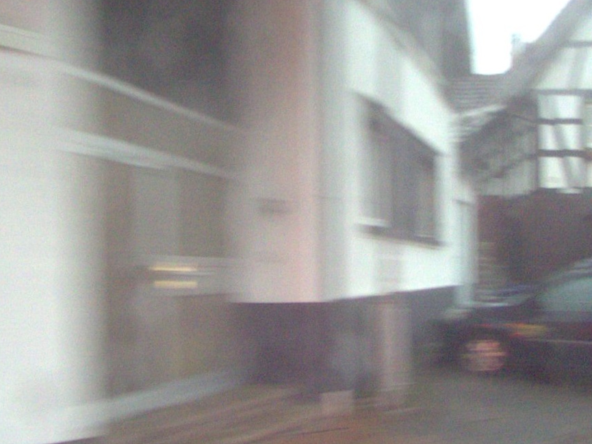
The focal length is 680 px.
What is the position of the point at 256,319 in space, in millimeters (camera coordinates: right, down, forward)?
(-396, 932, 6650)

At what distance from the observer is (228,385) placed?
20.7 ft

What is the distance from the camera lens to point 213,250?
664 centimetres

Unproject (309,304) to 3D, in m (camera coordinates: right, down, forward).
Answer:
(0.13, 0.76, 6.45)

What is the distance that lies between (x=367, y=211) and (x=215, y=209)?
8.12 feet

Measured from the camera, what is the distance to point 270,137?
672cm

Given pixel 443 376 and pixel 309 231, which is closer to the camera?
pixel 309 231

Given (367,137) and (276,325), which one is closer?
(276,325)

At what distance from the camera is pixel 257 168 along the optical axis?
22.2 feet

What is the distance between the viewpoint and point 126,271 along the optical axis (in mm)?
5056

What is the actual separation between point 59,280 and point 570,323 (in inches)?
253

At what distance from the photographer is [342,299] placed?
689cm

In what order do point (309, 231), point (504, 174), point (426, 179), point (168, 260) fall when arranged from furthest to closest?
point (504, 174) → point (426, 179) → point (309, 231) → point (168, 260)

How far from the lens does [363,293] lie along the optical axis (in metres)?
7.46

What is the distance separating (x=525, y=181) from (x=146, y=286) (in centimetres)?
1557

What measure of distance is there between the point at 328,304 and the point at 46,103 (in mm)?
3259

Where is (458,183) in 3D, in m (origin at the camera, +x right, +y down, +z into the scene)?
(3.31, -0.74, 14.14)

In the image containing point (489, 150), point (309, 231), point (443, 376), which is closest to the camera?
point (309, 231)

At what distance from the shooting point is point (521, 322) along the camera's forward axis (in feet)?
28.5

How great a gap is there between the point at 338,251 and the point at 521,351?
126 inches

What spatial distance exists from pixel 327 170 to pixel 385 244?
201 cm

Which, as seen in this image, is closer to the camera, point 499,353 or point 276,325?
point 276,325

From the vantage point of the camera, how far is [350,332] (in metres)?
7.06
